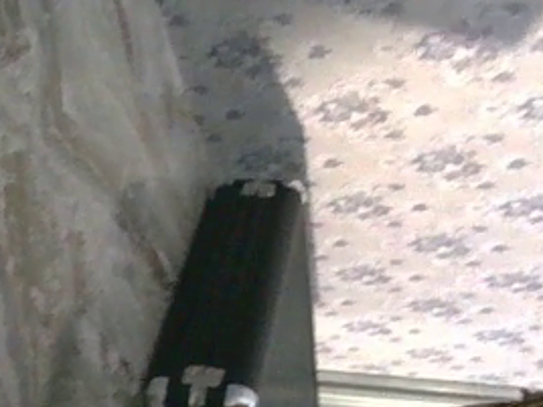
The camera depth at the black case at x=229, y=300 is 48.8cm.
The distance between the lens and the point at x=274, y=110 is 57.6cm.
By my estimate, the point at x=390, y=312 is 82.0cm from the camera.
As for the point at x=304, y=331 and the point at x=29, y=248, the farther away is the point at x=304, y=331.
By my estimate, the point at x=154, y=9 is 45.6cm from the camera.
In this image, the depth of the point at x=507, y=173 is roughly 60.7cm.
In this image, the depth of the point at x=467, y=183 is roughly 62.4cm.
